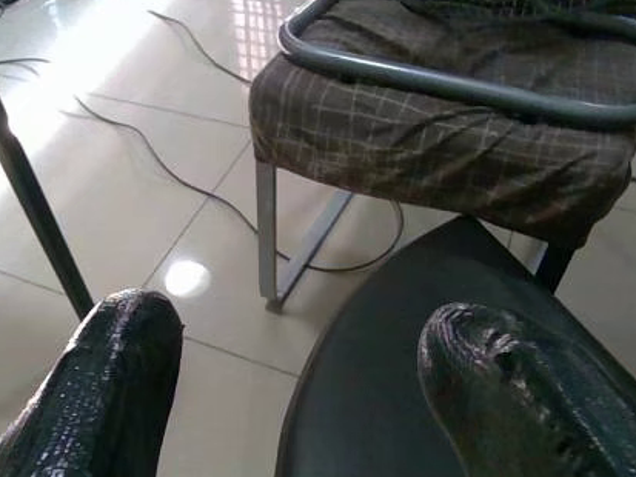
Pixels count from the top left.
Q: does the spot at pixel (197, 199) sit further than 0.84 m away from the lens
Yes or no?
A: yes
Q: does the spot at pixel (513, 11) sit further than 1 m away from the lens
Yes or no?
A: no
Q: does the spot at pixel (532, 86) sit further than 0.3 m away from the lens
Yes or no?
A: yes
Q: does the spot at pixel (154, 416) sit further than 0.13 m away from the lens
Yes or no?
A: no
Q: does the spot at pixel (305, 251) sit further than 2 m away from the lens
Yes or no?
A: no
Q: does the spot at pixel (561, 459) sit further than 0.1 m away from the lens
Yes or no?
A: no
